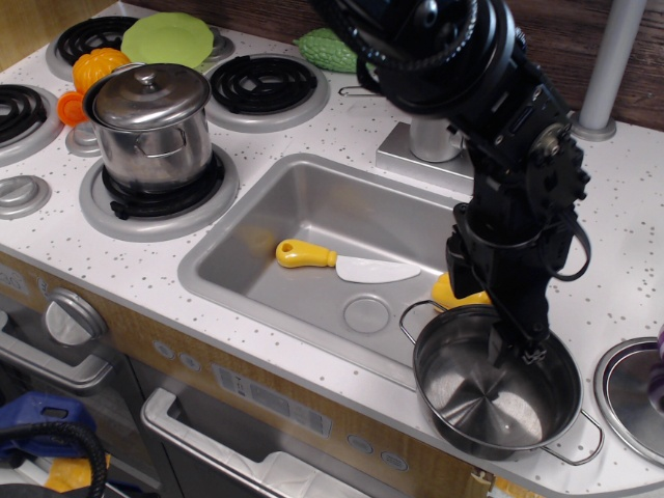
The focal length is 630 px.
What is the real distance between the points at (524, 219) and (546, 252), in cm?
4.1
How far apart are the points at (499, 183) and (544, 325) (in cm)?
8.9
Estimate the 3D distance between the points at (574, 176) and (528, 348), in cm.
10.5
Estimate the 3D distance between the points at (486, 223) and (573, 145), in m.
0.067
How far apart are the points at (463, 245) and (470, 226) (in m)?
0.067
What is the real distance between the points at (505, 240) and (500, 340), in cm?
6.8
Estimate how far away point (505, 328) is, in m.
0.355
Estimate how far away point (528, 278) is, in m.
0.356
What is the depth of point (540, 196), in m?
0.284
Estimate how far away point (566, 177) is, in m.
0.289
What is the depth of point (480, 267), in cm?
35.8
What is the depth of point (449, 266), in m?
0.411
